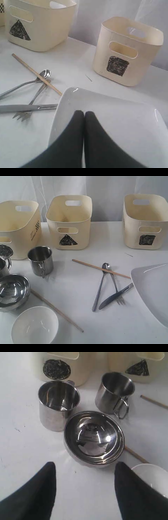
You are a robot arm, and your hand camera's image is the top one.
Between the plate near <120, 122> and the surface at <40, 54>, the one that comes first in depth is the plate near <120, 122>.
Between the surface at <4, 91> and the surface at <127, 32>, the one that comes first in depth is the surface at <4, 91>.
Between the surface at <152, 111> and the surface at <138, 94>, the one that comes first in depth is the surface at <152, 111>.
The surface at <70, 70> sits 514 mm from the camera.
The surface at <137, 85> has a depth from the camera of 529 mm.
From the surface at <138, 94> to the plate near <120, 122> it is 150 mm.
